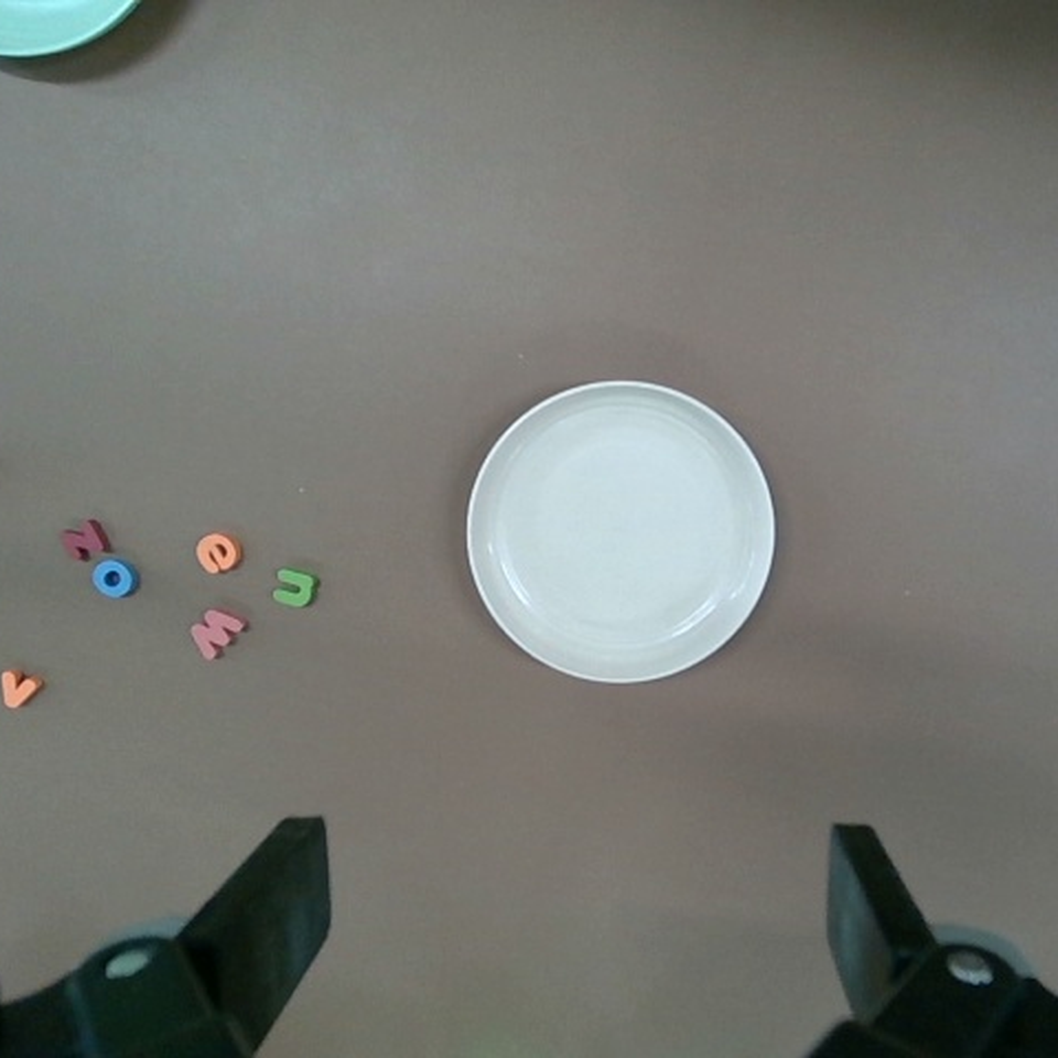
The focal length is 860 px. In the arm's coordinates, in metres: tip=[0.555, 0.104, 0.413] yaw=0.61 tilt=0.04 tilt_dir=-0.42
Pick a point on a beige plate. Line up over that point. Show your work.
Beige plate: at (620, 532)
Going straight down, the gripper lands at: (606, 528)
Error right in the picture: about 0.009 m
Error up in the picture: about -0.003 m
Picture right, in the arm's axes = (cos(yaw), sin(yaw)) = (cos(0.61), sin(0.61)) = (0.820, 0.573)
Picture up, in the arm's axes = (-sin(yaw), cos(yaw)) = (-0.573, 0.820)
Move = error right * picture right + error up * picture up = 0.009 * (0.820, 0.573) + (-0.003) * (-0.573, 0.820) = (0.009, 0.003) m
New position = tip + move = (0.555, 0.104) + (0.009, 0.003) = (0.564, 0.107) m
Distance to move = sqrt(0.009^2 + 0.003^2) = 0.009 m
Lined up before moving (within 0.02 m)? 0.009 < 0.02, so yes
